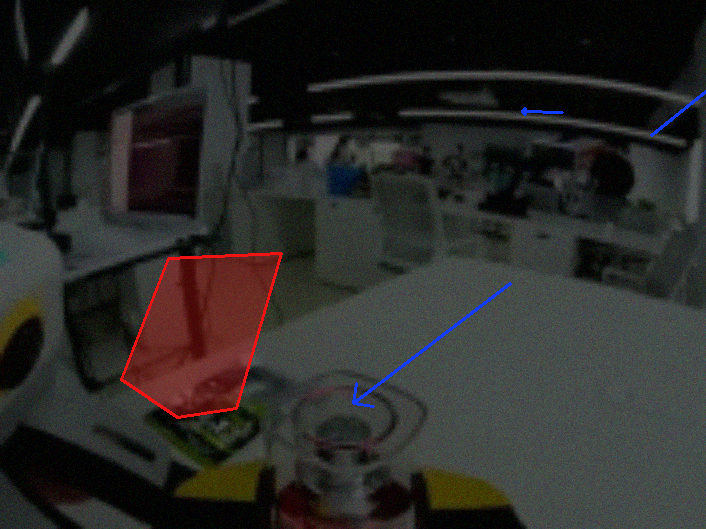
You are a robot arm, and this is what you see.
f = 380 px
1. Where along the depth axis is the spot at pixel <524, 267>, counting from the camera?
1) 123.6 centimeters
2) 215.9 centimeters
2
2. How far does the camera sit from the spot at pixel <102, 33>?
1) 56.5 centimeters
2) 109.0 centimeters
1
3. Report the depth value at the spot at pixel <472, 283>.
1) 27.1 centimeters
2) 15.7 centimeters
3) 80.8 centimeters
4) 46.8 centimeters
3
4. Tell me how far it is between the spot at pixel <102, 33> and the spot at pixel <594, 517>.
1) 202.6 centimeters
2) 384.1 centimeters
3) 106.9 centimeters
3
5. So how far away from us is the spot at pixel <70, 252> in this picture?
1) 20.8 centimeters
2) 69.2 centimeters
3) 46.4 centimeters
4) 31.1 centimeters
3
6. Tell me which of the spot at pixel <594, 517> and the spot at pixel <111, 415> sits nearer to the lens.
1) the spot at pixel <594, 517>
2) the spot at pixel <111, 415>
2
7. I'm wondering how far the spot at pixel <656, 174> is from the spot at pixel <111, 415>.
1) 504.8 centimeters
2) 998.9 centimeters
1
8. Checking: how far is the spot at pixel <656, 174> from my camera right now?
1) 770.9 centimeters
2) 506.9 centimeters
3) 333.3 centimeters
3
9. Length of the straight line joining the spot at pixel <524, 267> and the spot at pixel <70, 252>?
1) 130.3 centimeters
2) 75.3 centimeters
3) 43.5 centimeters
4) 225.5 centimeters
4
